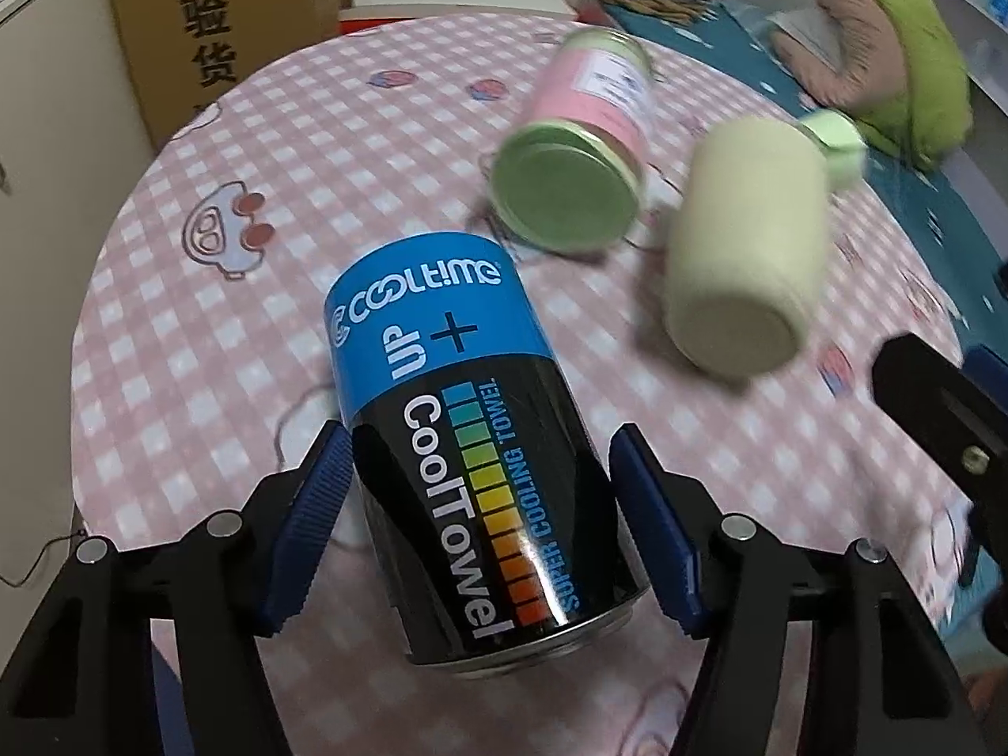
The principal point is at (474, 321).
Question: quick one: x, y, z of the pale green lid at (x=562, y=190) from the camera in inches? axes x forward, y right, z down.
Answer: (7.8, 1.4, -1.9)

